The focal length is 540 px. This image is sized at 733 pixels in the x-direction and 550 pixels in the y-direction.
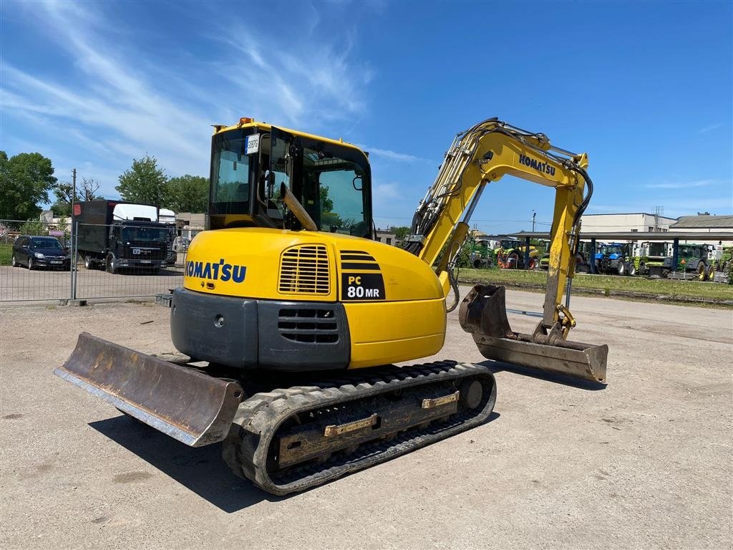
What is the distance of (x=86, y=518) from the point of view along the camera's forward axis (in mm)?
3535

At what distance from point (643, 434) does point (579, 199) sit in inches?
152

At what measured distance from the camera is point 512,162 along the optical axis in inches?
280

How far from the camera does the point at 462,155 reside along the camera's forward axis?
661 cm

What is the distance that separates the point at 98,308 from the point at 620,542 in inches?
464

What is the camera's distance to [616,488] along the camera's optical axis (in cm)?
424

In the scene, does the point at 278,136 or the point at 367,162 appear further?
the point at 367,162

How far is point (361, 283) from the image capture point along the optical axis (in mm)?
4379

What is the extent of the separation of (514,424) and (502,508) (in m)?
1.98

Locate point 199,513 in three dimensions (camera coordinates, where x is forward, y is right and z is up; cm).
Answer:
(367, -113, -162)

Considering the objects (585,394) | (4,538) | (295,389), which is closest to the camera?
(4,538)

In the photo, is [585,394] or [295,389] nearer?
[295,389]

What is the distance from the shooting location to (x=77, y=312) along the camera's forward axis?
1161 centimetres

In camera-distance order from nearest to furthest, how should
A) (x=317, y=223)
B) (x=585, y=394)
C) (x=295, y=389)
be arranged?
(x=295, y=389) < (x=317, y=223) < (x=585, y=394)

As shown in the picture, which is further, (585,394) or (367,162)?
(585,394)

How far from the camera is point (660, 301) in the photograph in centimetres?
1969

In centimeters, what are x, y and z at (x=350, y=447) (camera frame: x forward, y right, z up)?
(441, -13, -141)

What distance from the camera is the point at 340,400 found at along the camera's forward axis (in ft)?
13.5

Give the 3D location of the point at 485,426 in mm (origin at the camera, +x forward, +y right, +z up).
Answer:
(5617, 1238, -1573)

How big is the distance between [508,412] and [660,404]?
208 cm

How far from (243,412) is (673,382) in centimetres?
657

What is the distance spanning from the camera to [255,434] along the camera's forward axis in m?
3.73

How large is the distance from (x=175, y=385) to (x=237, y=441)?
2.21ft
